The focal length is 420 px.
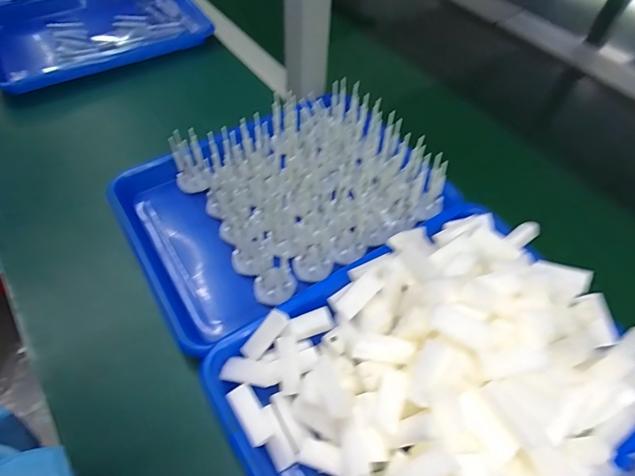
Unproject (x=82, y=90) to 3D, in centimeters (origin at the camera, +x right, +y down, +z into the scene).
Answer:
(-35.6, -22.3, 62.7)

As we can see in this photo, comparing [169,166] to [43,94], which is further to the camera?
[43,94]

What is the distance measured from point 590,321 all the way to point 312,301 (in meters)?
0.23

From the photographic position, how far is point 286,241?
1.414 feet

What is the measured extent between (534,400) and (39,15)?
3.059 feet

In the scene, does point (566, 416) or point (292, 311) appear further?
point (292, 311)

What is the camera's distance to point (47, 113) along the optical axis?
0.59 metres

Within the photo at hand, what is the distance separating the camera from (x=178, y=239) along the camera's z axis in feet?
1.53

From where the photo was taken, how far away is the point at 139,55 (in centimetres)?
64.5

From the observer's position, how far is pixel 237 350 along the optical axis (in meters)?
0.36

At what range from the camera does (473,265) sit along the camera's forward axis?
37.9 centimetres

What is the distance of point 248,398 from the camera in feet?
1.11

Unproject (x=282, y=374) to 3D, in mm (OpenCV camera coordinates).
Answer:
(-29, 114, 355)

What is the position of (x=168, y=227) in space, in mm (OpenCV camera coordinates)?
(-170, -12, 476)

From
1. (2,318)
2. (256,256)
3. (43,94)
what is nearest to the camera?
(256,256)

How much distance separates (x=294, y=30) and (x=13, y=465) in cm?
50.1

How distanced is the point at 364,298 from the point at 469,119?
60.0 centimetres

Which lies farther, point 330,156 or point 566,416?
point 330,156

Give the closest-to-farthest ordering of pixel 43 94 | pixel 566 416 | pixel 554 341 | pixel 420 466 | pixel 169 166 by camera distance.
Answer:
pixel 420 466
pixel 566 416
pixel 554 341
pixel 169 166
pixel 43 94

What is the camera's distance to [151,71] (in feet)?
2.18

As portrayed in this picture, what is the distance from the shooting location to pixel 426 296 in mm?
334

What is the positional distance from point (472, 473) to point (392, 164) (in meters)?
0.31

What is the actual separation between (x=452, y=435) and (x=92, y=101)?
0.64m
